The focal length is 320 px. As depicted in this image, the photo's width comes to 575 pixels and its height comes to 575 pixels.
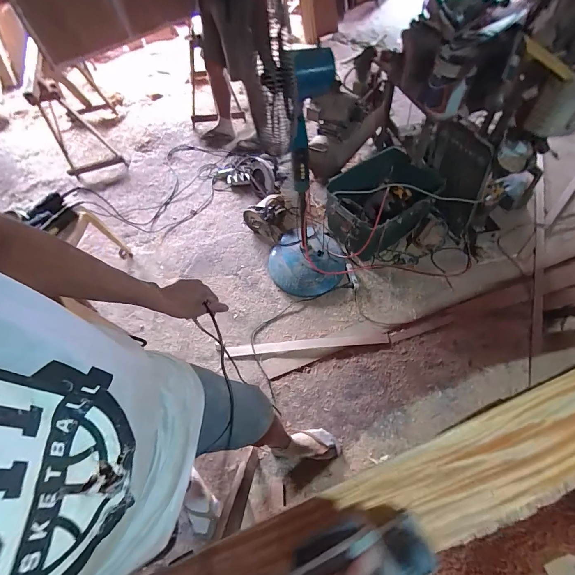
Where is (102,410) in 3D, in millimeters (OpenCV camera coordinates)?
(-173, 115, 303)

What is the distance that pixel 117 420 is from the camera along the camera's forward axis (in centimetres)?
31.9

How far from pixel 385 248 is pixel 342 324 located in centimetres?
49.0

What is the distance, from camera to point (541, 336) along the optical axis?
52.06 inches

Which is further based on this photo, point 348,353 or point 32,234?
point 348,353

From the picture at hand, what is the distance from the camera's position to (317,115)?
1.594 meters

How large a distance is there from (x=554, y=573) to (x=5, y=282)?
146.7cm

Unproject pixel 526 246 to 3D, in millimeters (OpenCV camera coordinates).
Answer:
(1270, -217, 1615)

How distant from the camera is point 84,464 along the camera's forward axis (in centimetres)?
28.6

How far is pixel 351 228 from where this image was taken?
1450 mm

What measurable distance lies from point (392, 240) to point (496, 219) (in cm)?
61.8

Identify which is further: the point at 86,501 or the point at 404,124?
the point at 404,124

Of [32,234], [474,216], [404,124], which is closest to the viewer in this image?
[32,234]

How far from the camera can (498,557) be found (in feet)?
3.168

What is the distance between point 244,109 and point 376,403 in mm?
2082

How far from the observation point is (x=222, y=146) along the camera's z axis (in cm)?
211.4

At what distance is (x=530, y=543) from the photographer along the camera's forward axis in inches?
38.37

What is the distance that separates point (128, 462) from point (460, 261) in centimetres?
162.6

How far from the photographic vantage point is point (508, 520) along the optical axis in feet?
1.758

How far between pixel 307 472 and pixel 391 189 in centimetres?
131.6

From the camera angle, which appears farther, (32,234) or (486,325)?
(486,325)

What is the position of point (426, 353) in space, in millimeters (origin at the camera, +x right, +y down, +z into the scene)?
(613, 287, 1347)

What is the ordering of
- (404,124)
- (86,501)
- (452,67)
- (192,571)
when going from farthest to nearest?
(404,124)
(452,67)
(192,571)
(86,501)
